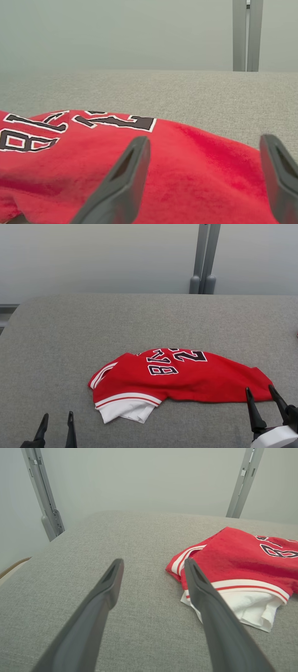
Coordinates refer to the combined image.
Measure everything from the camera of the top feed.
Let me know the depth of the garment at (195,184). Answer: 0.208 m
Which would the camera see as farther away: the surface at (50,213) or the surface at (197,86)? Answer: the surface at (197,86)
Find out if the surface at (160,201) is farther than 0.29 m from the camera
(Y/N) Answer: N
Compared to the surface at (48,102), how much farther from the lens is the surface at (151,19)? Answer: 0.353 m
